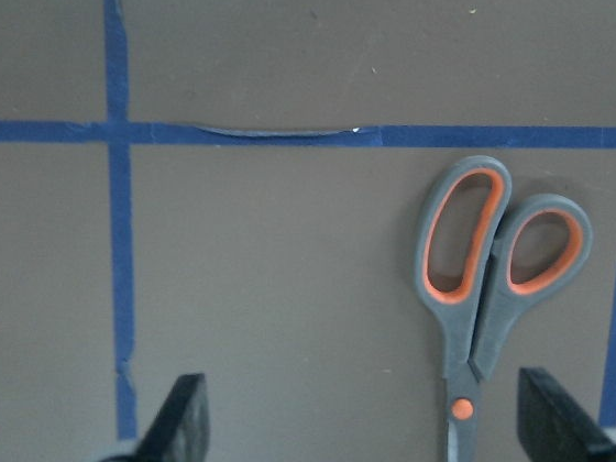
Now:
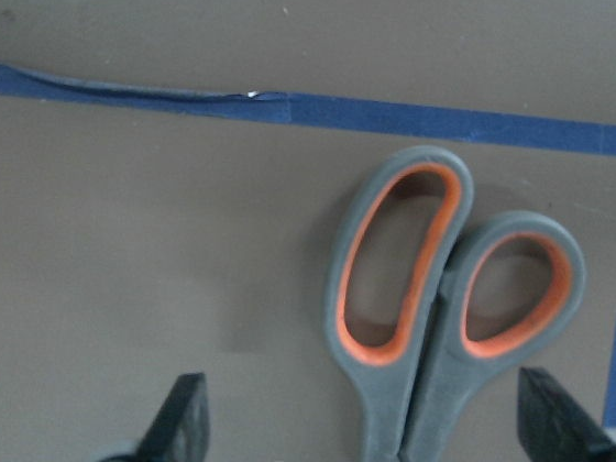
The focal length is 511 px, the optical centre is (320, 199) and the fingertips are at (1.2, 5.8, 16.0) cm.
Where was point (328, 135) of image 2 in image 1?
[408, 153]
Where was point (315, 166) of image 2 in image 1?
[401, 175]
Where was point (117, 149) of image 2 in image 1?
[268, 174]
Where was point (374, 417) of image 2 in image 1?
[450, 337]
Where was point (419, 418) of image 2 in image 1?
[481, 336]
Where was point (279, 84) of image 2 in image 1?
[374, 120]
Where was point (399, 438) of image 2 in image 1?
[468, 349]
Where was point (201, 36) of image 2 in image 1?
[319, 93]
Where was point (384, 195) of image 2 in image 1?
[450, 192]
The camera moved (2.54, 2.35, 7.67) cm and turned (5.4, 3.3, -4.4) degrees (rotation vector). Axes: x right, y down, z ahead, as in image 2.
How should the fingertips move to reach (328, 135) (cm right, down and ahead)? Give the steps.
Same point in image 1: (408, 153)
Lens distortion: small
Corrected for the turn = (408, 153) rotated by (-5.4, -3.3, 4.4) degrees = (379, 207)
Disparity in y = 207 − 135 = 72 px
Pixels from centre = 207 − 199 = 8 px
Depth = (focal length × move down − pixels from centre × move ahead) ÷ disparity = (511 × 2.35 − 8 × 7.67) ÷ 72 = (1200.85 − 61.36) ÷ 72 = 1139.49 ÷ 72 = 15.8 cm
Right of the camera = (x − centre x) × depth ÷ focal length = (328 − 320) × 15.8 ÷ 511 = 0.2 cm
Down from the camera = (y − centre y) × depth ÷ focal length = (135 − 199) × 15.8 ÷ 511 = -2.0 cm
From the fingertips = (right, down, depth) − fingertips = (0.2, -2.0, 15.8) − (1.2, 5.8, 16.0) = (-1.0, -7.8, -0.2) cm
Between the fingers? no
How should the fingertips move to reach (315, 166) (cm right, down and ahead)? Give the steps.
Same point in image 1: (401, 175)
Lens distortion: small
Corrected for the turn = (401, 175) rotated by (-5.4, -3.3, 4.4) degrees = (371, 228)
Disparity in y = 228 − 166 = 62 px
Pixels from centre = 228 − 199 = 29 px
Depth = (focal length × move down − pixels from centre × move ahead) ÷ disparity = (511 × 2.35 − 29 × 7.67) ÷ 62 = (1200.85 − 222.43) ÷ 62 = 978.42 ÷ 62 = 15.8 cm
Right of the camera = (x − centre x) × depth ÷ focal length = (315 − 320) × 15.8 ÷ 511 = -0.2 cm
Down from the camera = (y − centre y) × depth ÷ focal length = (166 − 199) × 15.8 ÷ 511 = -1.0 cm
From the fingertips = (right, down, depth) − fingertips = (-0.2, -1.0, 15.8) − (1.2, 5.8, 16.0) = (-1.4, -6.8, -0.2) cm
Between the fingers? no
